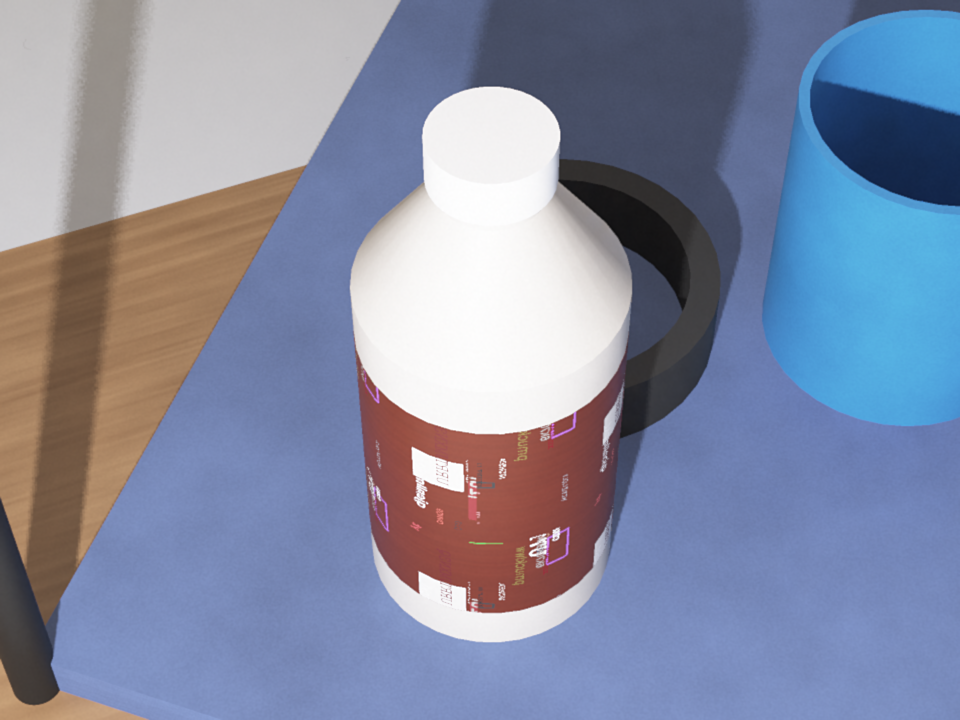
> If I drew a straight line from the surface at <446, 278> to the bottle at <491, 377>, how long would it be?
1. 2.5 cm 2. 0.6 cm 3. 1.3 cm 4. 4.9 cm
1.
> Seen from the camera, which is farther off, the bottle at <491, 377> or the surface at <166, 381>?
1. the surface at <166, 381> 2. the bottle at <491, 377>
1.
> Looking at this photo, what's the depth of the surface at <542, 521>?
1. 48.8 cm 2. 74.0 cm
1.
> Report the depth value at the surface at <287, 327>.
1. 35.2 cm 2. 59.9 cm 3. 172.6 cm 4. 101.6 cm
2.
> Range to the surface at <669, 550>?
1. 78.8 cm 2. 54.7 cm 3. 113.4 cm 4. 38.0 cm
2.
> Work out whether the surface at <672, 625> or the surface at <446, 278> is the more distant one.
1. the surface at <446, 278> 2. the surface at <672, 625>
2.
